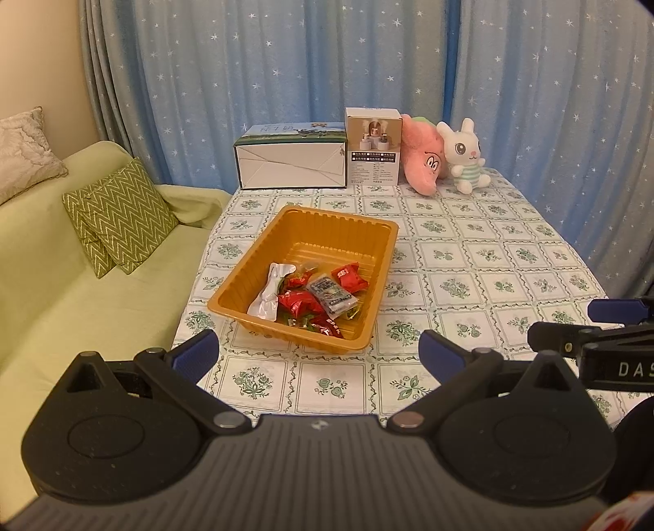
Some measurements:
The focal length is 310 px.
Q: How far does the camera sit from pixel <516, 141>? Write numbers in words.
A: eighty-four centimetres
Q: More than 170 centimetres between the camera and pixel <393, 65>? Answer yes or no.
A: no
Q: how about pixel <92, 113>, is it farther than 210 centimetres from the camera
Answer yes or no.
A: no
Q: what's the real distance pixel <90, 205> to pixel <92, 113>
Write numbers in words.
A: sixty-six centimetres
